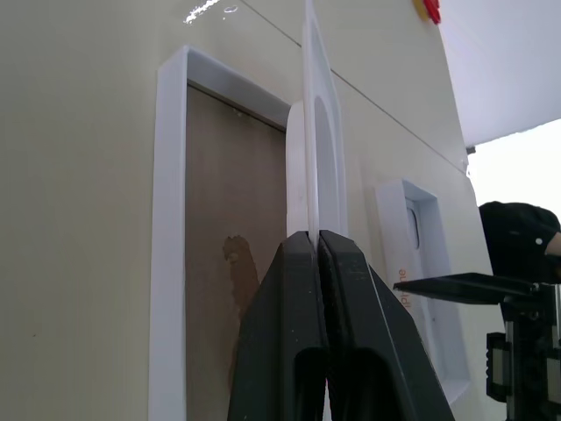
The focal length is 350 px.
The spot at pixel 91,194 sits 12 cm from the camera.
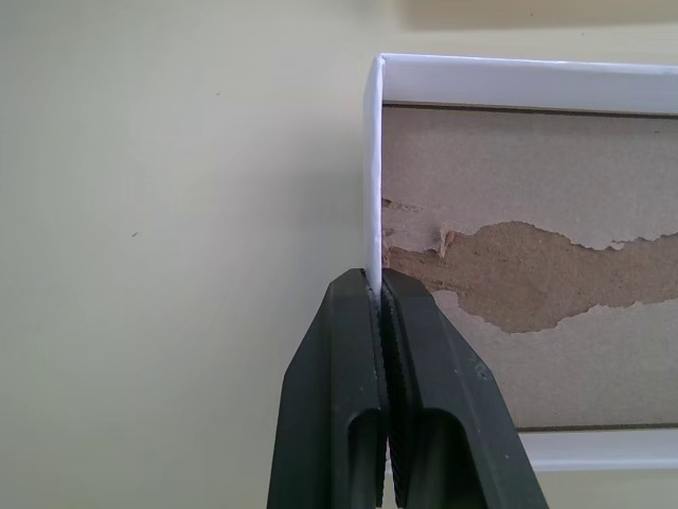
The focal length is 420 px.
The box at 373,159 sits 9 cm from the camera.
